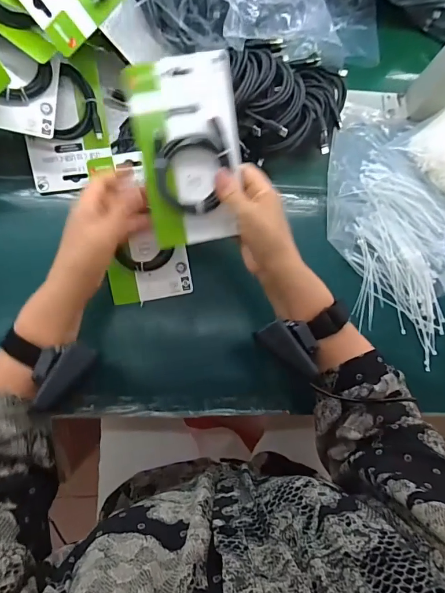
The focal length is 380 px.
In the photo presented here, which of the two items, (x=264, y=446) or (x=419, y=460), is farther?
(x=264, y=446)

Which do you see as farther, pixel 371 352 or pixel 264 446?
pixel 264 446

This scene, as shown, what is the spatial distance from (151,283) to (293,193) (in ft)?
0.76

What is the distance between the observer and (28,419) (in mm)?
352

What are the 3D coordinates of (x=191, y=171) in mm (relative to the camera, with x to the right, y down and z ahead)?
(-33, -131, 410)

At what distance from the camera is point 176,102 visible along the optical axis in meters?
0.40

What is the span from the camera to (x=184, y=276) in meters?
0.48

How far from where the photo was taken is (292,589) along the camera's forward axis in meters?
0.22

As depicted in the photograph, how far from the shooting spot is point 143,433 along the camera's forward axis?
26.58 inches

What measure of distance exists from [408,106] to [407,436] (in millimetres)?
458

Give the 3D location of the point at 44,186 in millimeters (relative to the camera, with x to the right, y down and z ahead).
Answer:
(-228, -139, 483)

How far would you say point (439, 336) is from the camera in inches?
20.11

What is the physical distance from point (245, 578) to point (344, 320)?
25.0 cm

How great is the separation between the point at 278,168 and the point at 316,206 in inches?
3.80

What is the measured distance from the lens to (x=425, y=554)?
242 millimetres

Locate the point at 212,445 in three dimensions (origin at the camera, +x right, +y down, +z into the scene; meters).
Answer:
(-0.020, 0.281, 0.703)

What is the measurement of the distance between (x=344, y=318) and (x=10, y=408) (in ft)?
1.09

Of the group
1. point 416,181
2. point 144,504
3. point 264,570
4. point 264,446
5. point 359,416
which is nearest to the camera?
point 264,570

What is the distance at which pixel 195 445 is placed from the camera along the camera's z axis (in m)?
0.69

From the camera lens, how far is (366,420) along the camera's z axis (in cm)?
38.4

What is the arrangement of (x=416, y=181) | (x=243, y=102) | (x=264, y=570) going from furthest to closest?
(x=416, y=181) → (x=243, y=102) → (x=264, y=570)

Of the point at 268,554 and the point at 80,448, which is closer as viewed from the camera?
the point at 268,554

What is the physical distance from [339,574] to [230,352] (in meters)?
0.30
